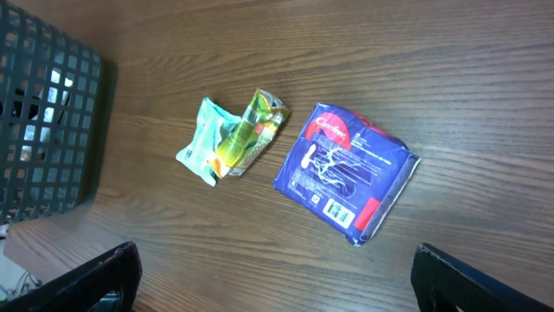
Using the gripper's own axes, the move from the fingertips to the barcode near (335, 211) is 6.7 cm to the right, 11.7 cm down and 18.8 cm forward.
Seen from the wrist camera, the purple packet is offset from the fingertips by 8.2 cm to the right.
